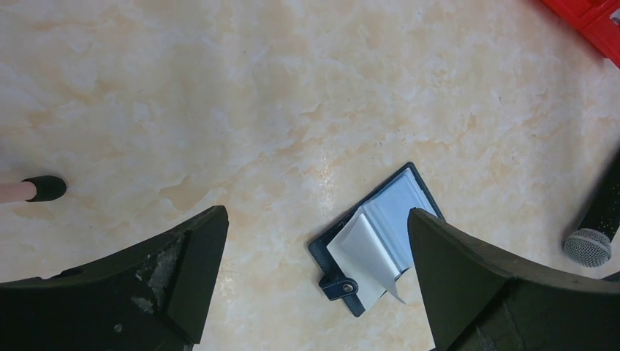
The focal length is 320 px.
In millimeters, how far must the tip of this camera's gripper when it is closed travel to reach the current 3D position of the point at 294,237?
182

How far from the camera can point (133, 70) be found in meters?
0.27

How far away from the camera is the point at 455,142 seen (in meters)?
0.39

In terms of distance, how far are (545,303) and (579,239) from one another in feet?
1.69

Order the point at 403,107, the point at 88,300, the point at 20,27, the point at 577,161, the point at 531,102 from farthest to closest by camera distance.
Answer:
the point at 577,161, the point at 531,102, the point at 403,107, the point at 20,27, the point at 88,300

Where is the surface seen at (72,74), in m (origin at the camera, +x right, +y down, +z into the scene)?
(-0.197, -0.082, 0.254)

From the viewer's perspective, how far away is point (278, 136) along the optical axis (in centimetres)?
31.5

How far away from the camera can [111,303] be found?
6.7 centimetres

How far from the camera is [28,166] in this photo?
246 mm

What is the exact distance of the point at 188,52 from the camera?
0.28 meters

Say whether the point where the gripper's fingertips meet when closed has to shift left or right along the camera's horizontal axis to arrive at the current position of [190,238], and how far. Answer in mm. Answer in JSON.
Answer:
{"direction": "left", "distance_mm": 42}

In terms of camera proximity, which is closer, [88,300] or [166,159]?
[88,300]

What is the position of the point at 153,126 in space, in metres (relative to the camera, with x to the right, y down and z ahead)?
(-0.142, -0.043, 0.275)

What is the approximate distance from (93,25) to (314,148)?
21.6cm

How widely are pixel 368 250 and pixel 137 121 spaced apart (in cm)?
25.2

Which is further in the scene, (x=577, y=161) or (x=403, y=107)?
(x=577, y=161)

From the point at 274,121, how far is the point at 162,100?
10.2cm

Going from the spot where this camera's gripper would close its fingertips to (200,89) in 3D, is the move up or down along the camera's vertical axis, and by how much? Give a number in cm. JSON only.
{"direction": "up", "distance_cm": 9.8}

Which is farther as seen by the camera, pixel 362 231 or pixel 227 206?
pixel 362 231

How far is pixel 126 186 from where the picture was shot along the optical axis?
271 millimetres

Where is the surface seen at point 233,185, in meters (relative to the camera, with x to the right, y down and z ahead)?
(-0.078, 0.009, 0.302)

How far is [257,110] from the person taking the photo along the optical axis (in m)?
0.31

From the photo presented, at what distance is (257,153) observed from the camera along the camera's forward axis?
30.8cm

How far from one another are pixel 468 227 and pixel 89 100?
43.1cm

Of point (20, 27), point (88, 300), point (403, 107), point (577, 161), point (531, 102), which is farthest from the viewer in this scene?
point (577, 161)

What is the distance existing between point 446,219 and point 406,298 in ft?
0.35

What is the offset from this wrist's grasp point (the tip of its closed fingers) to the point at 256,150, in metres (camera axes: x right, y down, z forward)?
(-0.057, -0.044, 0.159)
